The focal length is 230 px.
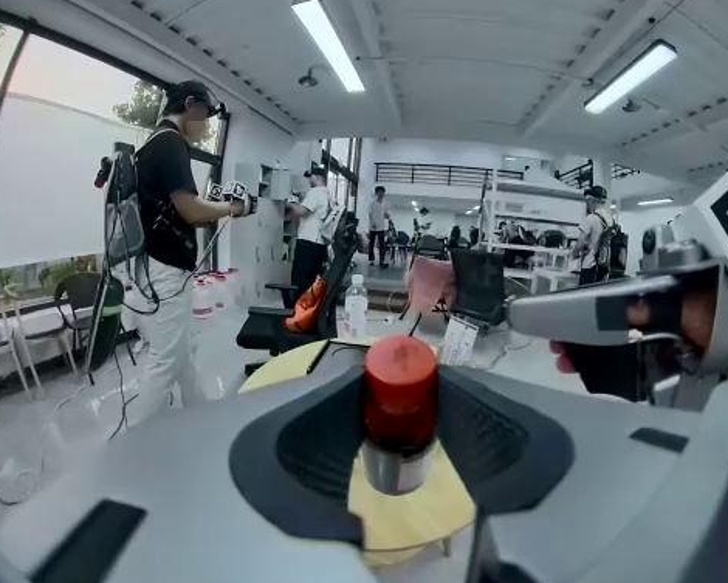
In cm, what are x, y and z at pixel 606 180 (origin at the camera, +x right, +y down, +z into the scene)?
(385.1, -165.4, 225.6)

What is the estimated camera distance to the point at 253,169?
256.1cm

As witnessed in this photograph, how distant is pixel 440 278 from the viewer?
6.931 ft

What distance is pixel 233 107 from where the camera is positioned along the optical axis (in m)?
2.376

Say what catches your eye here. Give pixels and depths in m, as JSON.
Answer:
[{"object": "small bottle", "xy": [398, 403], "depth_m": 0.100}]

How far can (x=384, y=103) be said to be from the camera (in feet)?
8.540

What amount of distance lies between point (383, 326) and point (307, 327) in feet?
4.456

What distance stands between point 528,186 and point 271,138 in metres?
3.920

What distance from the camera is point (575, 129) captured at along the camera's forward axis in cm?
206.8

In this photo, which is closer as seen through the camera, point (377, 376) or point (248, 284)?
point (377, 376)

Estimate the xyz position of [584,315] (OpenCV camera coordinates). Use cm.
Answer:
(12.5, 1.9, 10.0)

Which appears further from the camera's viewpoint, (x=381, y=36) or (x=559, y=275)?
(x=559, y=275)

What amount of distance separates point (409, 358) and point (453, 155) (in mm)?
6189

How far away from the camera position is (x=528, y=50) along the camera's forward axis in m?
1.096

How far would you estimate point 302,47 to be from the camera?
61.92 inches

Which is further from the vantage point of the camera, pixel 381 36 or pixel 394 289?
pixel 394 289

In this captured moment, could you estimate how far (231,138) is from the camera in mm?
2609

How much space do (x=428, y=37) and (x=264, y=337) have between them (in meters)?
2.711
